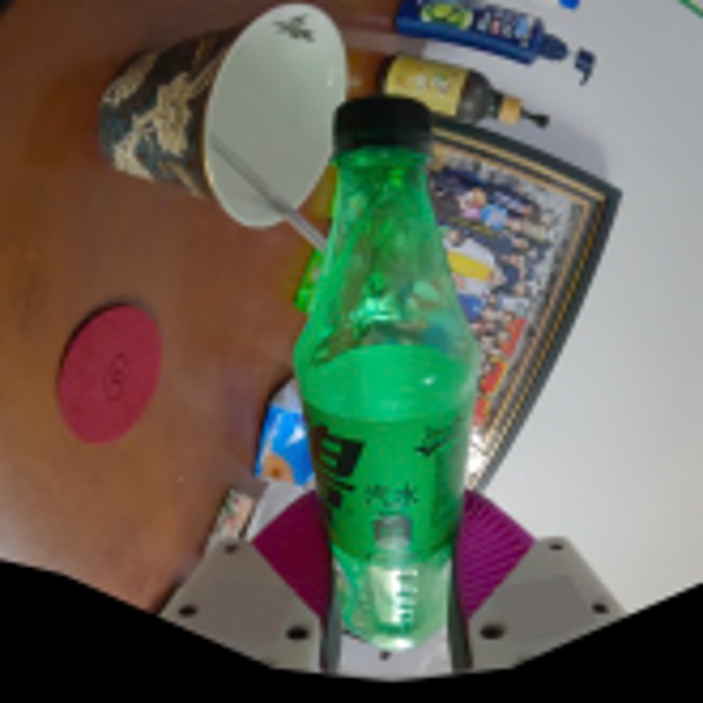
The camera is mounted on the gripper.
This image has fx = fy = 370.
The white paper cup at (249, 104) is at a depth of 15.1 cm.
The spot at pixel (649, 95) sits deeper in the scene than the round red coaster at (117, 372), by 13.4 cm.
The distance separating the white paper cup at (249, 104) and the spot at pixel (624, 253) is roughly 58.1 cm.
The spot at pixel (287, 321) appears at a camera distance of 43.6 cm.
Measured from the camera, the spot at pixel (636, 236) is 44.6 cm away.
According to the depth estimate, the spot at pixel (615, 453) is 58.6 cm from the camera.
